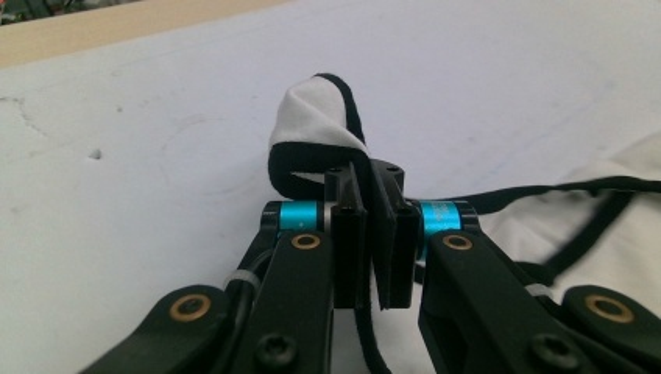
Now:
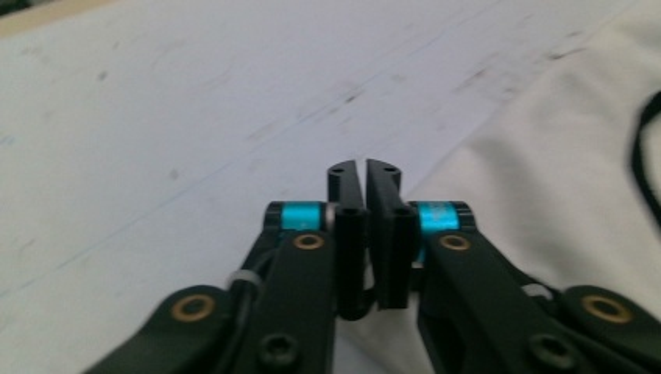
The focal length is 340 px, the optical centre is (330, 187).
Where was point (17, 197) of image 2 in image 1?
out of view
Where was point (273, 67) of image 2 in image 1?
hidden
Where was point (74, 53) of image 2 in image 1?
[67, 113]
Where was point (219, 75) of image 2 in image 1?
[246, 178]
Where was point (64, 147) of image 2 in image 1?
[36, 270]
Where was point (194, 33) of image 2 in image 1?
[218, 106]
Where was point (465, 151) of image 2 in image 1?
hidden
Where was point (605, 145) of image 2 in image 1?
out of view
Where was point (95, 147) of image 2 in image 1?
[79, 276]
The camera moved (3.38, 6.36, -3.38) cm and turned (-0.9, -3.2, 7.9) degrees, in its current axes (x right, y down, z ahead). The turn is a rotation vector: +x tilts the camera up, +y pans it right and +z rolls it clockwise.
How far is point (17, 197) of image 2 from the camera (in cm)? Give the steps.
In image 1: out of view, so can't triangulate
Estimated depth ~ 14.9 cm
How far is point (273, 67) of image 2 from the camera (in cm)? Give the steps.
In image 1: hidden, so can't triangulate
Estimated depth ~ 19.9 cm
